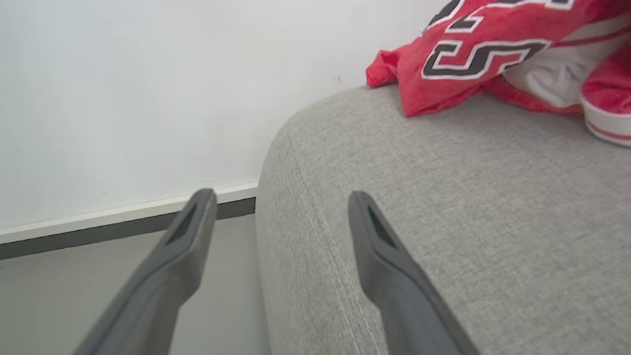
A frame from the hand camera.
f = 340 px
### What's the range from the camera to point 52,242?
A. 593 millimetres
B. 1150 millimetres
A

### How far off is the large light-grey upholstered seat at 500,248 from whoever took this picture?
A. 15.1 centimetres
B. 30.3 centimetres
A

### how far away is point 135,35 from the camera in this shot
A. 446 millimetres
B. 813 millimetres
A

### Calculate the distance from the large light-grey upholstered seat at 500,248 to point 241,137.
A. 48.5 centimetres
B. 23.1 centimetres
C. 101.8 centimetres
A

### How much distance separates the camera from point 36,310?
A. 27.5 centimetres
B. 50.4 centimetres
B

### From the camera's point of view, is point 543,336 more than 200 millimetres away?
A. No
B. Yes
A

